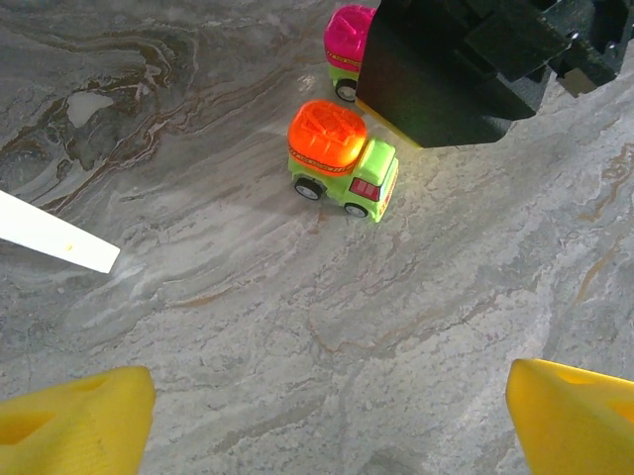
how far is point (456, 73) from the orange-topped truck at (342, 163) in real life
I need it in cm.
Roughly 5 centimetres in a straight line.

Okay, how far behind the orange-topped truck at (342, 163) does point (28, 16) sit? I need it in cm.
It's 5 centimetres farther away.

Point (593, 200) nearer to the lens than point (489, 386)? (yes/no)
no

